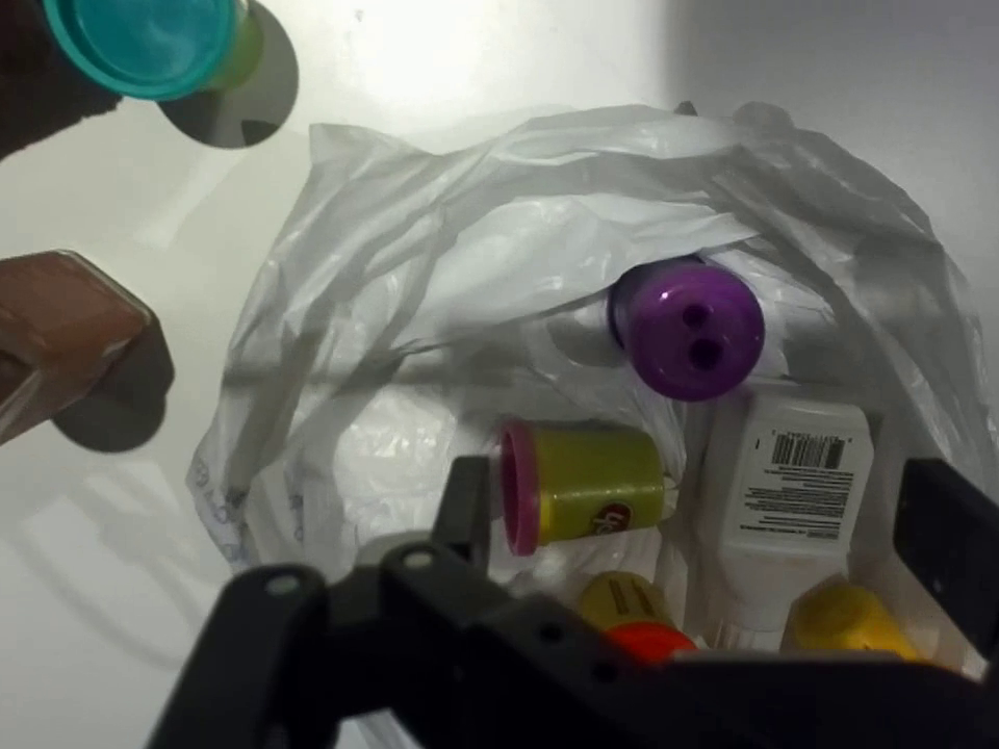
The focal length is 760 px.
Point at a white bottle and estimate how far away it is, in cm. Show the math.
Pixel: (787, 464)
Edge pixels: (700, 511), (849, 537)
Apparent size = sqrt((849 - 700)^2 + (537 - 511)^2) = 151 px
True size ≈ 5.7 cm
Depth = focal length * true size / apparent size = 760 * 5.7 / 151 = 28.7 cm
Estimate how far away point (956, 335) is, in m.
0.241
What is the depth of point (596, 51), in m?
0.276
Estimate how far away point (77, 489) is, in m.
0.307
